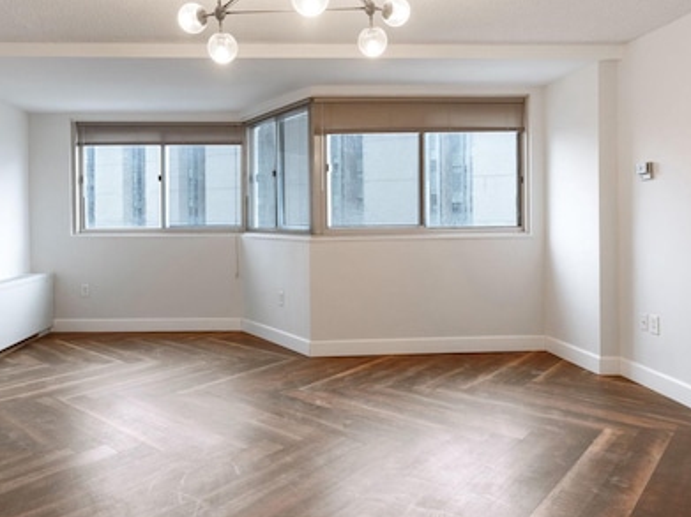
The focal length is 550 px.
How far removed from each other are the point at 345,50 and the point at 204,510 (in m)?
2.87

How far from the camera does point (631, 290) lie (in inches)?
156

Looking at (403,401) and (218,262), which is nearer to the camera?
(403,401)

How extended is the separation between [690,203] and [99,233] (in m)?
4.99

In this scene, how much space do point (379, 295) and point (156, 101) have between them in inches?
105

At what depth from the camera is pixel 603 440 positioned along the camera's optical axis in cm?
298

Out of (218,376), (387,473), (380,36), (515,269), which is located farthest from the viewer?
(515,269)

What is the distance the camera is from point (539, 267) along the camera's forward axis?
4.81 metres

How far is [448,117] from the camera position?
15.4 ft

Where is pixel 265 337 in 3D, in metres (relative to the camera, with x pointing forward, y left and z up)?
(5.17, 0.75, -0.73)

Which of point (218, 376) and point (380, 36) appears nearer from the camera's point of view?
point (380, 36)

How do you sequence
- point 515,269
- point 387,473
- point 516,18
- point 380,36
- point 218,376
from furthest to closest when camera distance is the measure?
1. point 515,269
2. point 218,376
3. point 516,18
4. point 387,473
5. point 380,36

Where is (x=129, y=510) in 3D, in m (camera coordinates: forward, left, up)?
(2.19, 0.85, -0.98)

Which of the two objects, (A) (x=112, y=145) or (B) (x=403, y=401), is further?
(A) (x=112, y=145)

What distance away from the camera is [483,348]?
15.7ft

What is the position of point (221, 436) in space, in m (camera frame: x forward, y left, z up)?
(2.92, 0.65, -0.93)

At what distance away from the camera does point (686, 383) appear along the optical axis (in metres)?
3.52

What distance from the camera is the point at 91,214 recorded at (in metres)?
5.57

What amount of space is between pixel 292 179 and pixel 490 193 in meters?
1.75

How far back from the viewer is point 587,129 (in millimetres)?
4137

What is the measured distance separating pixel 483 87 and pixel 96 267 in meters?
4.05

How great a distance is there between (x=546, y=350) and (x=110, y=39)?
4121 mm

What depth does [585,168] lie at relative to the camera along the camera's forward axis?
4.18m
